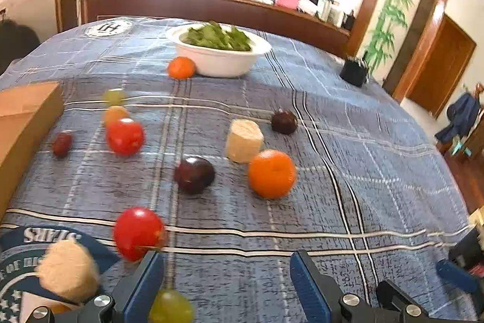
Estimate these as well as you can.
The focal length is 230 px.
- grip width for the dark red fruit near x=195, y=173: 1 inch
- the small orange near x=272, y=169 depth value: 6 inches
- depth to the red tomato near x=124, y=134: 7 inches
